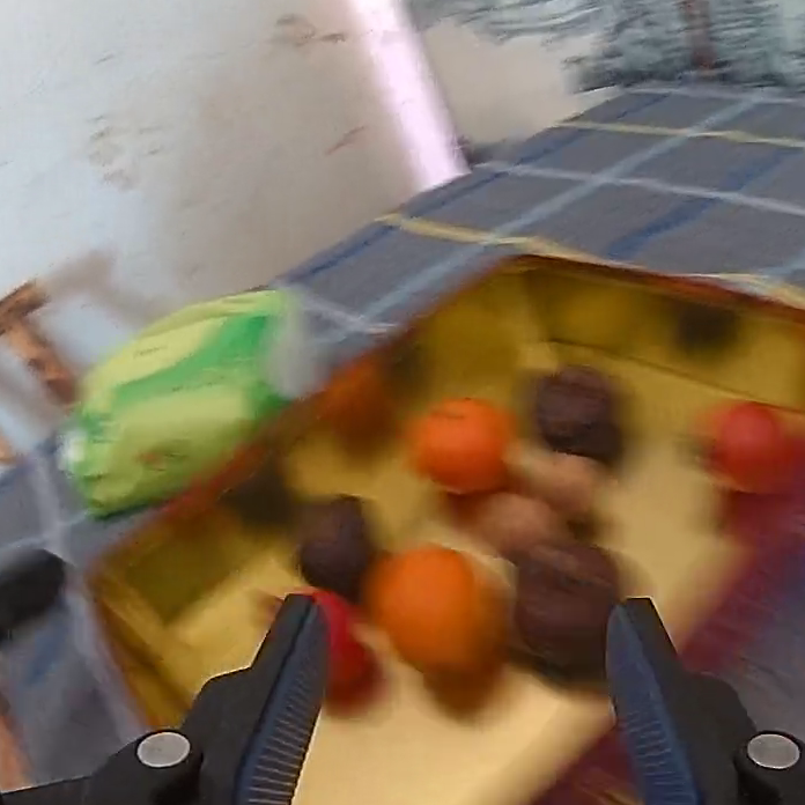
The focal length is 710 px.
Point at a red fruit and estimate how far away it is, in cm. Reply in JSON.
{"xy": [752, 449], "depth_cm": 21.9}
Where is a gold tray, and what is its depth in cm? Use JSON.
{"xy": [405, 788], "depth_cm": 19.0}
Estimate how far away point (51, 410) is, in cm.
91.1
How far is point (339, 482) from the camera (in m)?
0.299
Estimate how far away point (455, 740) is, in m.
0.198
